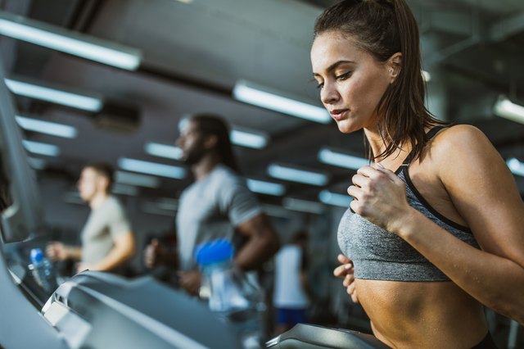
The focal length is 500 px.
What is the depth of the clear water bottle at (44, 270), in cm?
62.2
